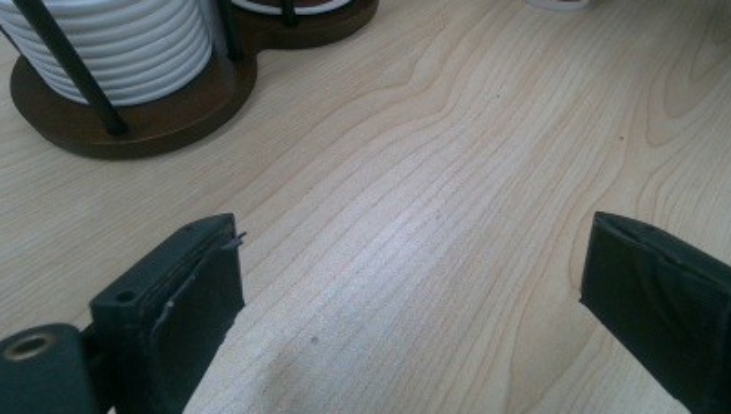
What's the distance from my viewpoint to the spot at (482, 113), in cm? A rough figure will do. 20 centimetres
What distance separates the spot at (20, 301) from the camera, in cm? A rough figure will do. 14 centimetres
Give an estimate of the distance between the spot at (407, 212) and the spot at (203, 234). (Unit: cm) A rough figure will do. 10 centimetres
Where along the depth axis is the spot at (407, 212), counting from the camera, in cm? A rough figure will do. 17 centimetres
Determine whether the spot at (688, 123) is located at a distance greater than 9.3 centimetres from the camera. yes
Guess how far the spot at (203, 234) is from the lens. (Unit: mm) 80 millimetres
